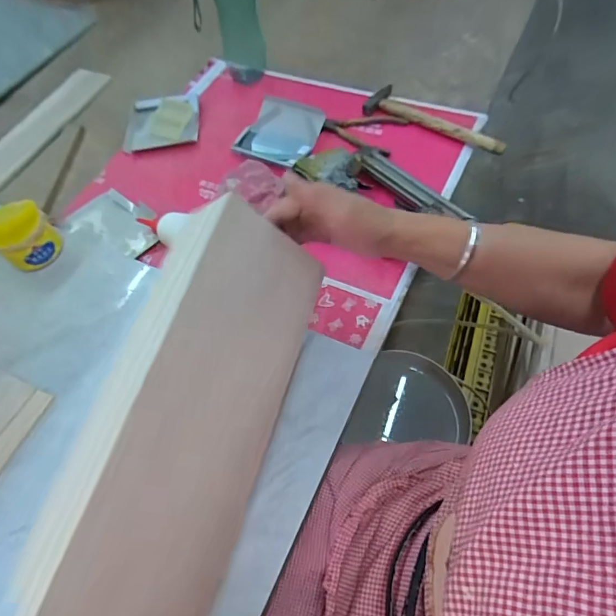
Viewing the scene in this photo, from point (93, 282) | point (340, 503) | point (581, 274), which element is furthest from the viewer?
point (93, 282)

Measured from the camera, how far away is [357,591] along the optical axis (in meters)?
0.404

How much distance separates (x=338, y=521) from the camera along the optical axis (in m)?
0.487

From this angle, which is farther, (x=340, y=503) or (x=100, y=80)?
(x=100, y=80)

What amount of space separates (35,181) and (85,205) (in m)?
0.152

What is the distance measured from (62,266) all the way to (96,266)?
4.9 centimetres

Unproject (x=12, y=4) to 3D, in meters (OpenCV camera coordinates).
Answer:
(-0.716, -0.732, 0.986)

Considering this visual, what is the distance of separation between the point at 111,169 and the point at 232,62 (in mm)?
354

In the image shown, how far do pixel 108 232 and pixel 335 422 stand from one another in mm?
465

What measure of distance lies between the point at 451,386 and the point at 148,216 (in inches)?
25.10

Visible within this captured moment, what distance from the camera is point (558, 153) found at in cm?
166.1

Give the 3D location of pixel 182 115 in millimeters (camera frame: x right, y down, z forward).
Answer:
(-229, -348, 749)

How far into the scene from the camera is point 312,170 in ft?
1.934

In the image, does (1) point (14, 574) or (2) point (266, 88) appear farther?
(2) point (266, 88)

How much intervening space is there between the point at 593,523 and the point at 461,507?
75 millimetres

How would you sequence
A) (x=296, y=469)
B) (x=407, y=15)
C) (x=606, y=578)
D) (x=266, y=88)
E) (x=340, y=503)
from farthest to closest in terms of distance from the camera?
(x=407, y=15) > (x=266, y=88) > (x=340, y=503) > (x=296, y=469) > (x=606, y=578)

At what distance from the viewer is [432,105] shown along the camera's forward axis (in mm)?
743

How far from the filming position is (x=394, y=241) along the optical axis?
15.26 inches

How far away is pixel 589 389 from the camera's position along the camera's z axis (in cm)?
22.9

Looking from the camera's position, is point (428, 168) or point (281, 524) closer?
point (281, 524)

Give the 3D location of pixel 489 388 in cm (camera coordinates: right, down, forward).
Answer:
(37.4, 16.7, 86.1)

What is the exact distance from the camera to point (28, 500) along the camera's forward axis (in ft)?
1.366

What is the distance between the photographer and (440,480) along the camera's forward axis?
1.436ft
